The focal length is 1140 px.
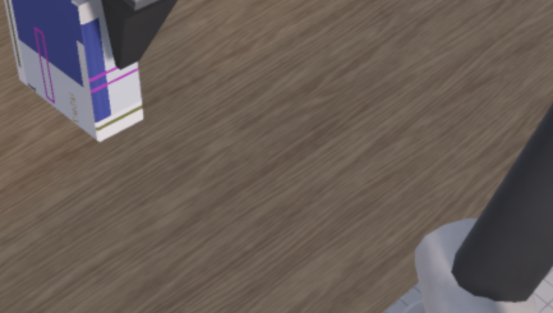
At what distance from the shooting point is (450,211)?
1950 millimetres

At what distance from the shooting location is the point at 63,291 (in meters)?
1.76

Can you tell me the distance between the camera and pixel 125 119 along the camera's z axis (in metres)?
0.59

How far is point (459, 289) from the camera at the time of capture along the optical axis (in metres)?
0.78

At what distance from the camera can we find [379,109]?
2091 millimetres

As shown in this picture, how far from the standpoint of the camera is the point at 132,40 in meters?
0.53
